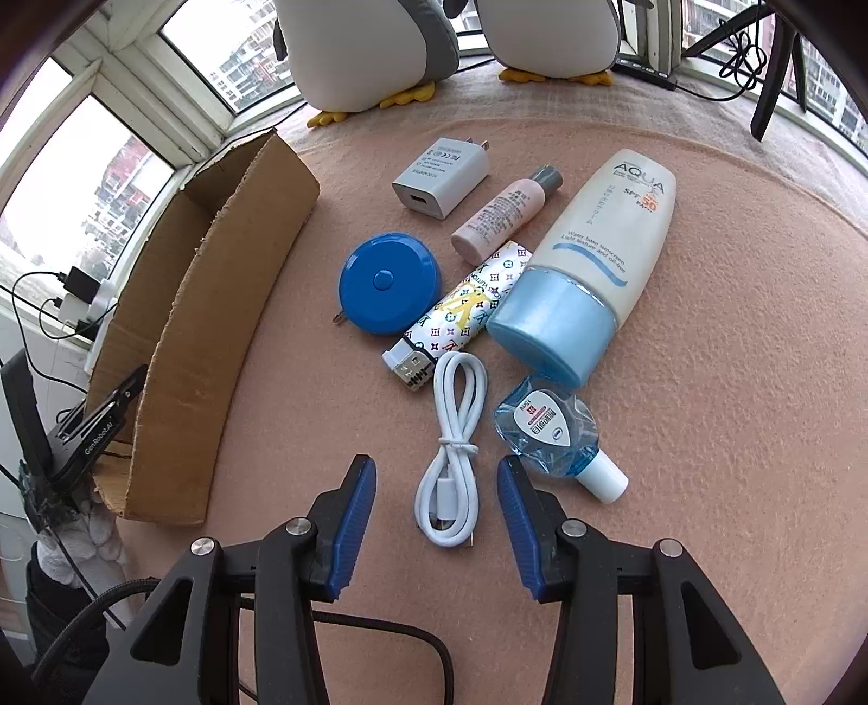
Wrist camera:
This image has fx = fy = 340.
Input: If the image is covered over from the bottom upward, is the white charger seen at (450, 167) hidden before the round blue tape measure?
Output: no
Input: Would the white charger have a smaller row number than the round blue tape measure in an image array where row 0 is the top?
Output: yes
